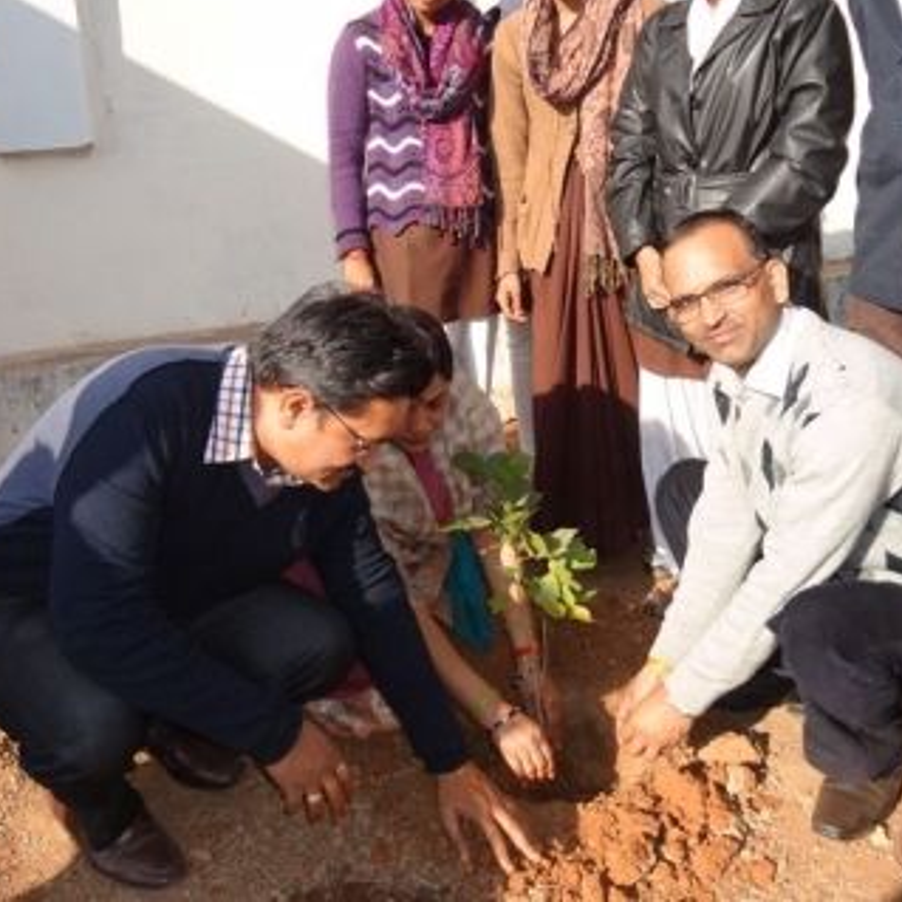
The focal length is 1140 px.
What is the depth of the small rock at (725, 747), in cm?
263.3
